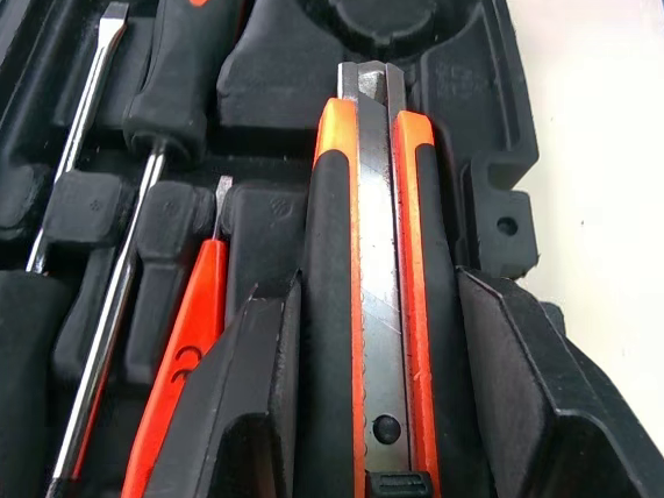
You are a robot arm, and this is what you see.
the orange-black utility knife @ <372, 272> ↔ point <91, 342> distance ... 64 millimetres
range to the orange-black utility knife @ <372, 272> ... 96 millimetres
front-most of point <316, 248>, point <219, 148> ... point <316, 248>
depth at point <220, 255> ... 110 millimetres
farther object (point <312, 361> | point <91, 342>) ... point <91, 342>
depth reading for point <520, 433> ... 63 millimetres
